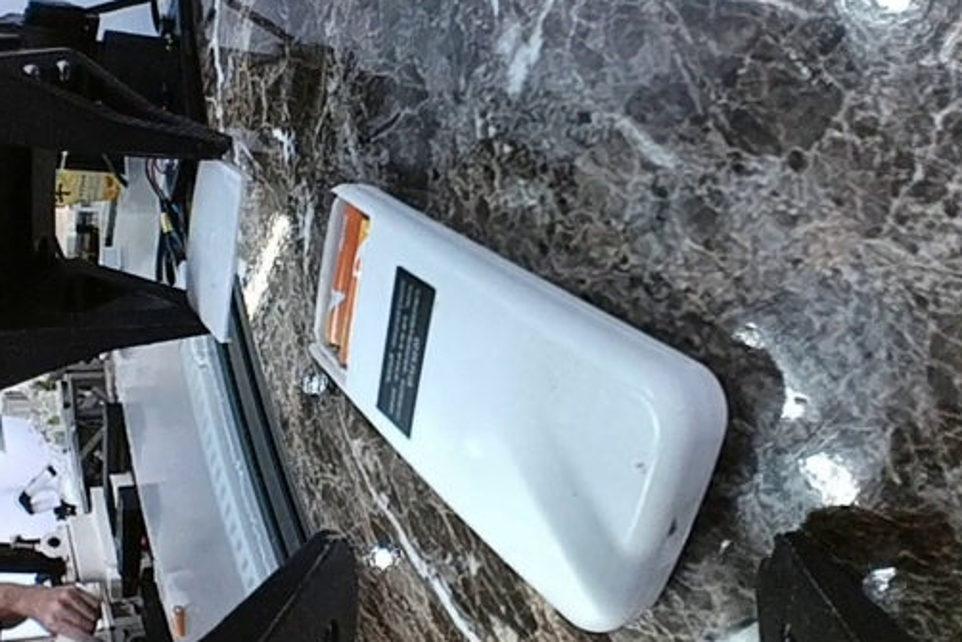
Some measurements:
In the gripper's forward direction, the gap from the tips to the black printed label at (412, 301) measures 6.0 cm.
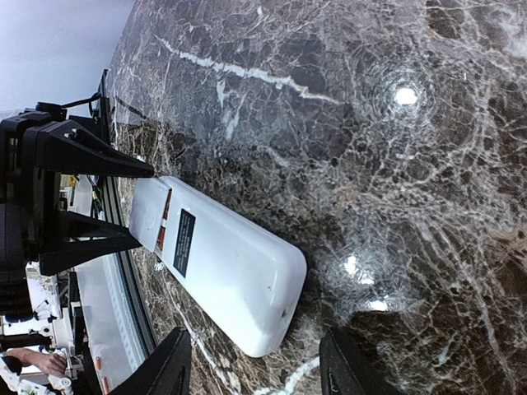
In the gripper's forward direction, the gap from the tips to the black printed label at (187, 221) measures 6.9 cm.
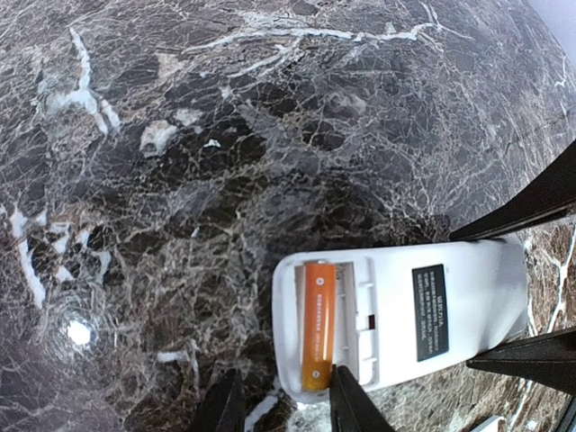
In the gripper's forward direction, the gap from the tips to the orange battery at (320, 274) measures 2.0 cm.
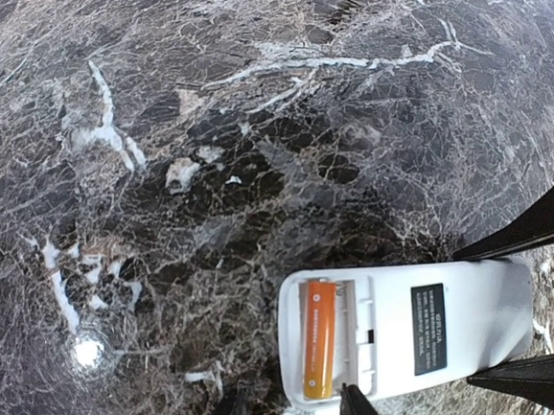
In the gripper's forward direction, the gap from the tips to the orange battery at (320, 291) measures 3.4 cm.
